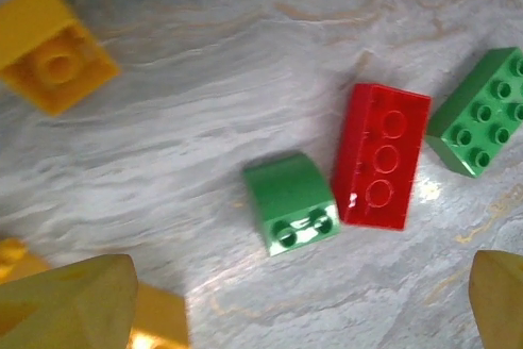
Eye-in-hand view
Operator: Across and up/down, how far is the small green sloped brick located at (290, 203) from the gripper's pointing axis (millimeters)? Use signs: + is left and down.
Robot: 4, 34
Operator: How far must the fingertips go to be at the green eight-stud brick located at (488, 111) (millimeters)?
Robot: 151
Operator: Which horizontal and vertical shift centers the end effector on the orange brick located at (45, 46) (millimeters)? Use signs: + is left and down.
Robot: 89, -32
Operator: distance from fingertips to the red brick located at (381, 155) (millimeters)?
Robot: 109
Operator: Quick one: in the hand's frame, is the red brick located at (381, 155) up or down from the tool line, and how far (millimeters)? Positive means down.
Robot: 27
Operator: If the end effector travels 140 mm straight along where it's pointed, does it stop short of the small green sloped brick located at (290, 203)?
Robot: nope
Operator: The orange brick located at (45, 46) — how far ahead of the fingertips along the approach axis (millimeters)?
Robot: 71
